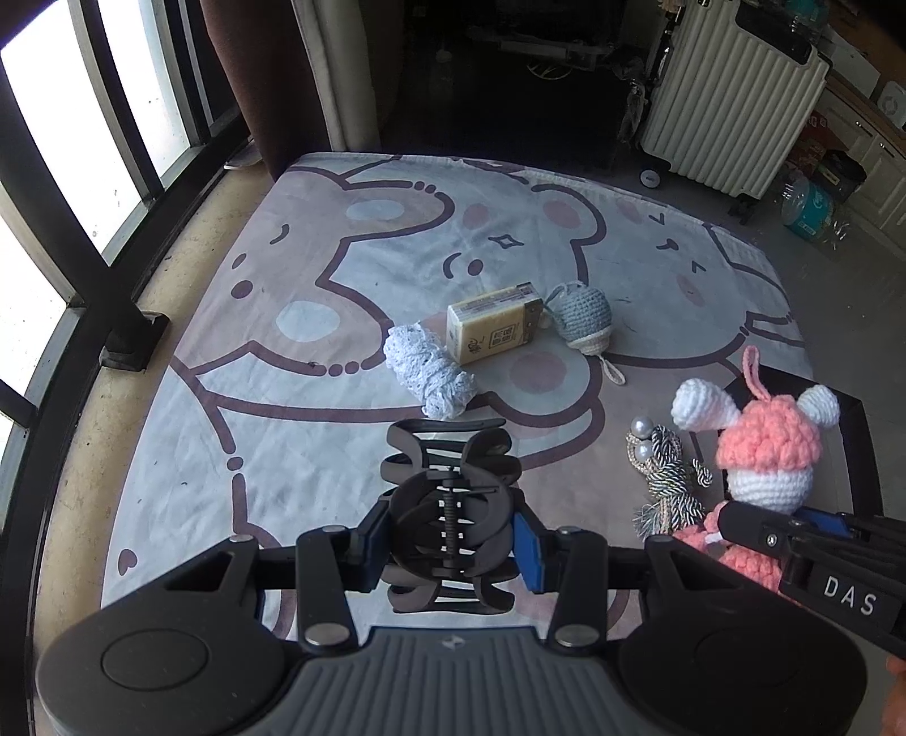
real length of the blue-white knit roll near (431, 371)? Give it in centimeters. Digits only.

8.4

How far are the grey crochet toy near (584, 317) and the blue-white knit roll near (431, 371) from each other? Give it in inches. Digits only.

5.4

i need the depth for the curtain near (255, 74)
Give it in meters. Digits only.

0.327

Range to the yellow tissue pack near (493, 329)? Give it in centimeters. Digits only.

32.5

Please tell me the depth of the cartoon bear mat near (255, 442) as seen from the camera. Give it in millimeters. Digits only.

319

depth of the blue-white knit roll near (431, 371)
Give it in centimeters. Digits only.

30.4

